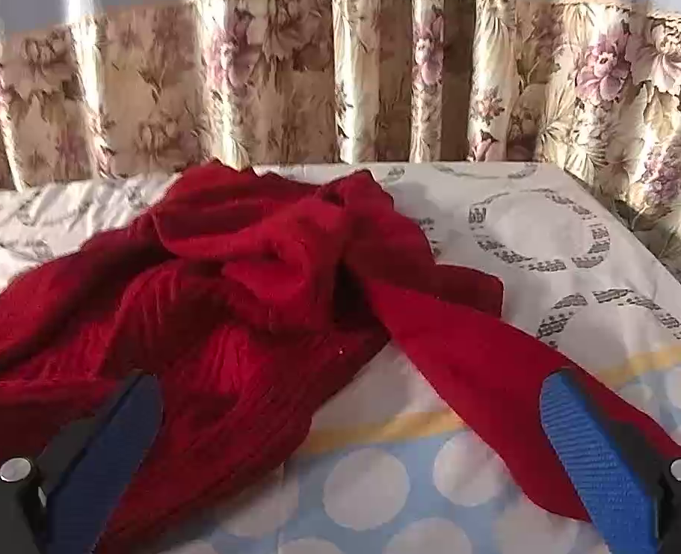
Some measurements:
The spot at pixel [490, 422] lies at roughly 25.6 centimeters from the camera.
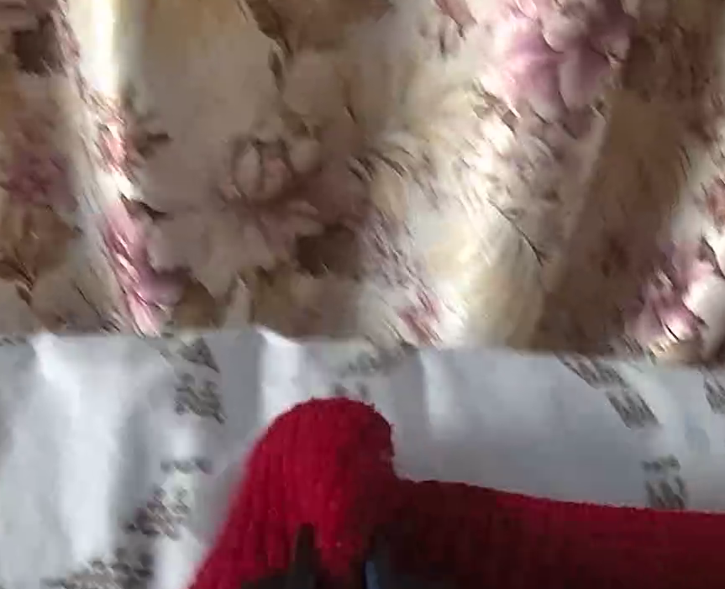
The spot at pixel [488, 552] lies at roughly 13.1 centimeters from the camera.
